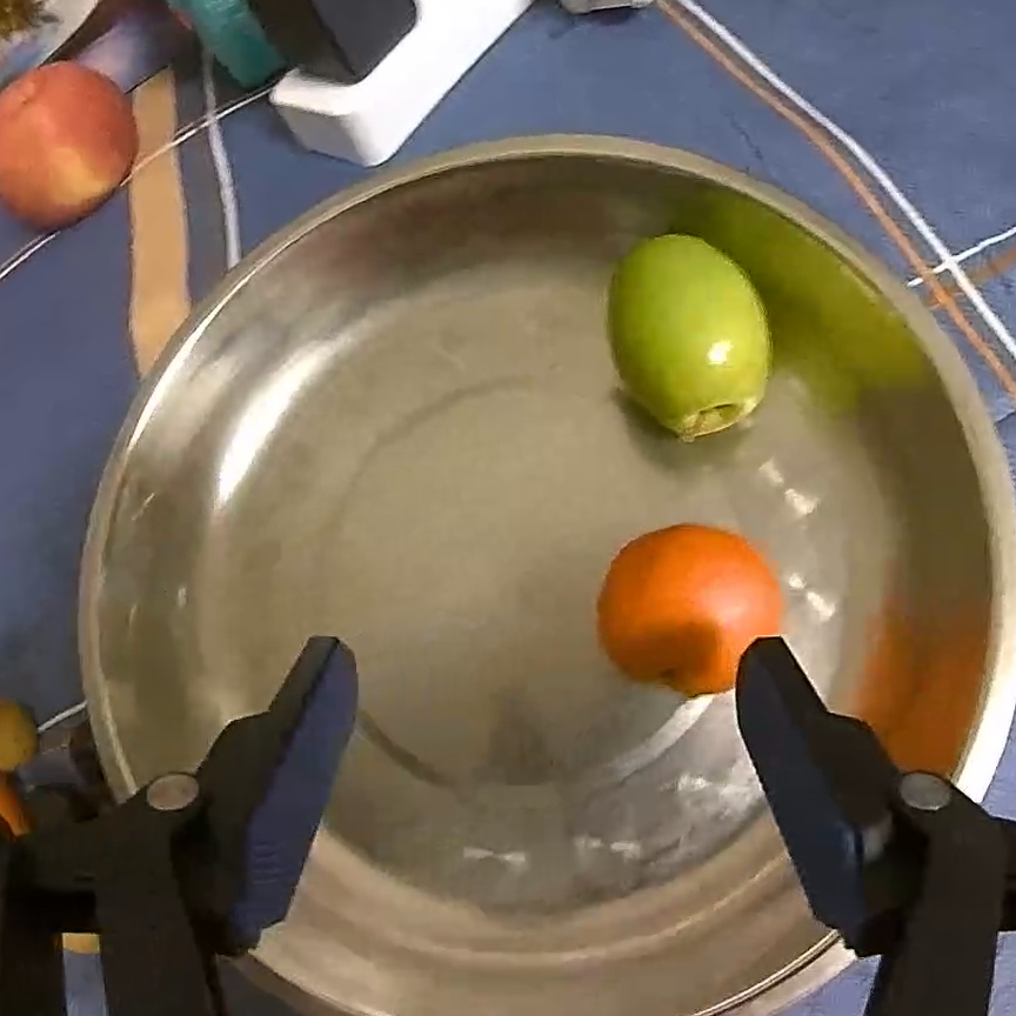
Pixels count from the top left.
Once the photo is flipped top to bottom, which side of the frame holds the orange @ <684, 599>, left or right? Return JSON. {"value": "right"}
Sweeping sideways from the photo's centre, which direction gets you to the edge without ever passing the green fruit @ <692, 343>, right or left? Return JSON. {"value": "left"}
